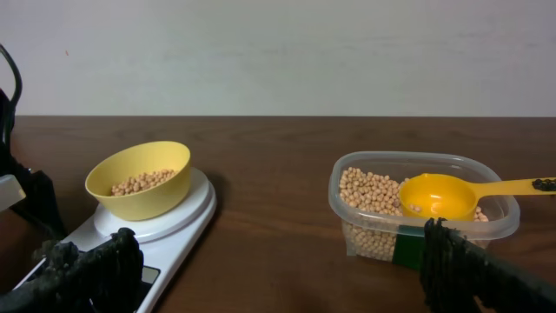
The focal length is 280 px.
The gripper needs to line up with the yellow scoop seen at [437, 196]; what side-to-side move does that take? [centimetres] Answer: right 16.6
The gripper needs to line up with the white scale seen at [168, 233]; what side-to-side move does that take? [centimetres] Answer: left 11.9
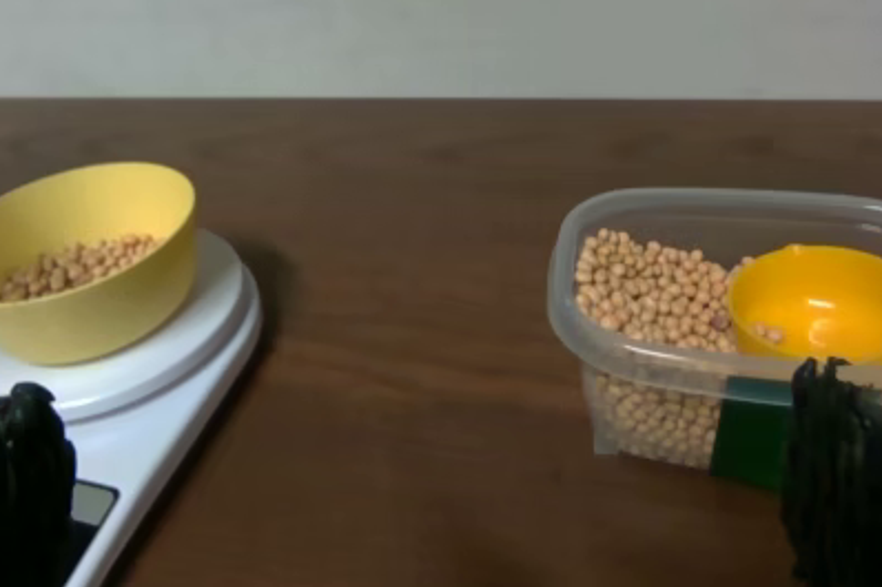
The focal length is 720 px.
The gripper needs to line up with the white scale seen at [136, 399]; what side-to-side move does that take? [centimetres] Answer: left 12.0
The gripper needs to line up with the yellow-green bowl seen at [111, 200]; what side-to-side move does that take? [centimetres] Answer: left 16.2
